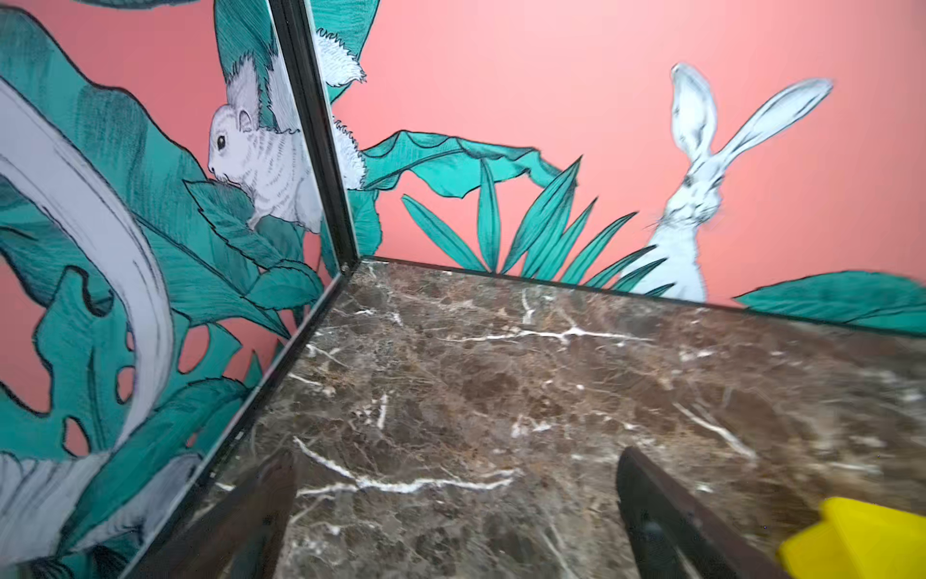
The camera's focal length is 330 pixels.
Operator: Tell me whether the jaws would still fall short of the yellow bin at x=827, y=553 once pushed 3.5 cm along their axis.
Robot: Yes.
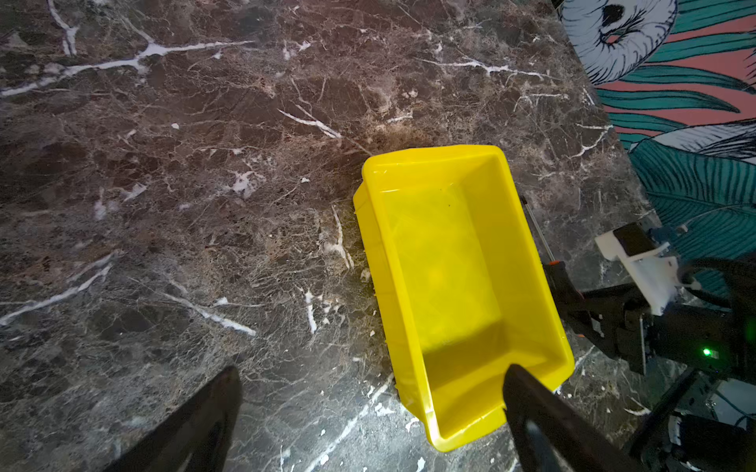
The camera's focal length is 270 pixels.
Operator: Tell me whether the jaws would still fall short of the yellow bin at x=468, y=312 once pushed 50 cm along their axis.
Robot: No.
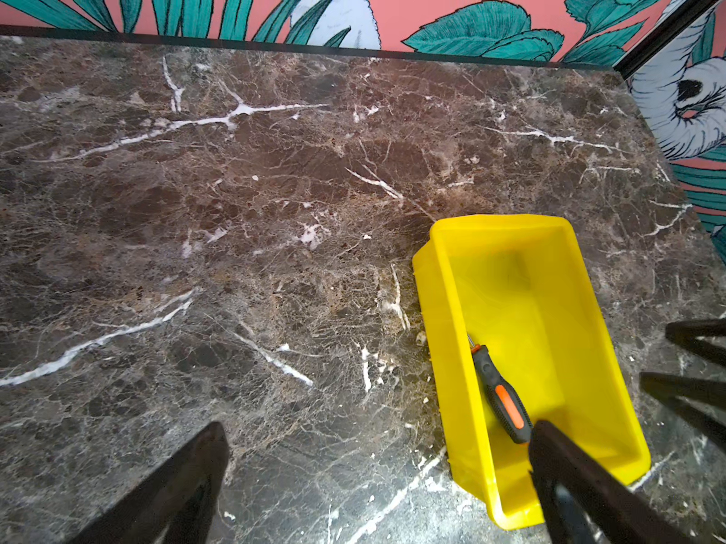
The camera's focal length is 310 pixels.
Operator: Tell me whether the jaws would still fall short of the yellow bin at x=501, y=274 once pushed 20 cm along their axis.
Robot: Yes.
